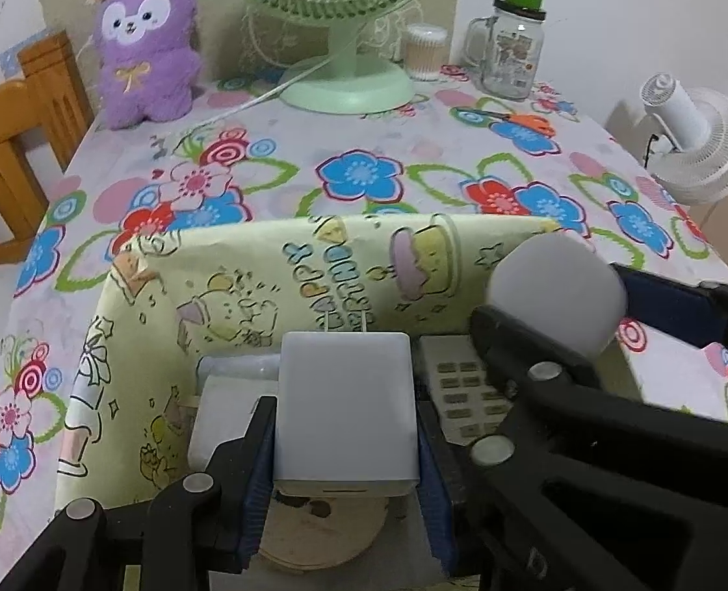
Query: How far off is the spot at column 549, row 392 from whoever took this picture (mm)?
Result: 72 millimeters
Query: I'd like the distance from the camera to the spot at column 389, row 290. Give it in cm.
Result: 18.2 centimeters
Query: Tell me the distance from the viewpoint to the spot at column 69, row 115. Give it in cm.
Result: 39.7 centimeters
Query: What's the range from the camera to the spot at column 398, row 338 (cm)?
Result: 11.7 centimeters
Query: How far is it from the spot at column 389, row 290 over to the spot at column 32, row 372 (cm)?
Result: 24.5 centimeters
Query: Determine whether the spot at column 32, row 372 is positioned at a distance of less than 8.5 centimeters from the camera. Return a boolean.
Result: false
